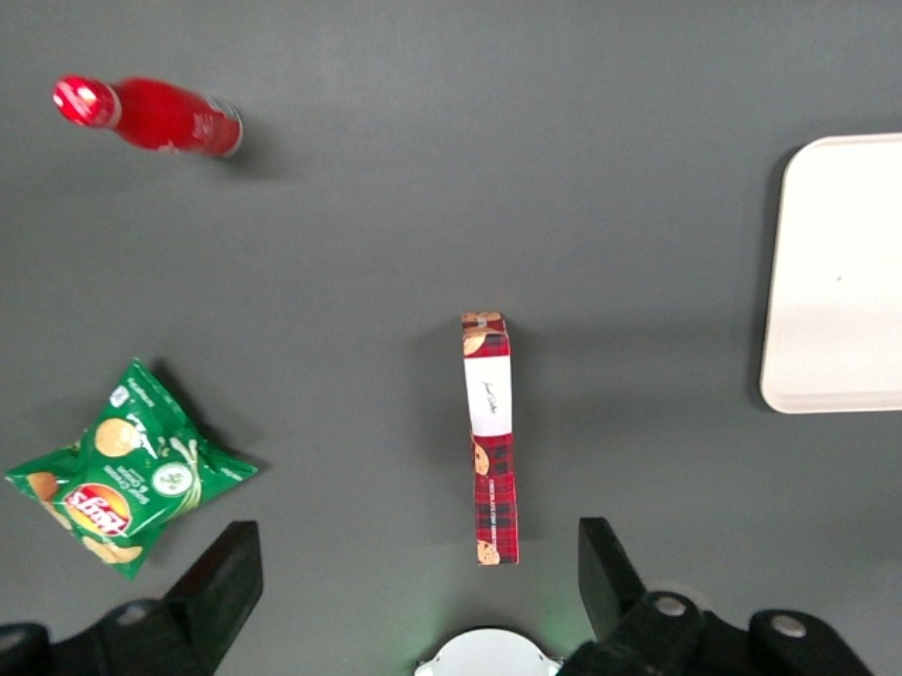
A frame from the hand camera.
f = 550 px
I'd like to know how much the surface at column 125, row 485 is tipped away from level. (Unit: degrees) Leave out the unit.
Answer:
11
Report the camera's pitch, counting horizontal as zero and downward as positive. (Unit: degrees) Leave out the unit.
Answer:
73
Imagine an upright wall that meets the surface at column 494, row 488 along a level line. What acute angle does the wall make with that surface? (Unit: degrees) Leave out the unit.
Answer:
86
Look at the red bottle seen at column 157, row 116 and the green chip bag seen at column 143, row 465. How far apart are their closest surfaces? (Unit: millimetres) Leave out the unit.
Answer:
221
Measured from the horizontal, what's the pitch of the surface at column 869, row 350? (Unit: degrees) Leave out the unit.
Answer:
0
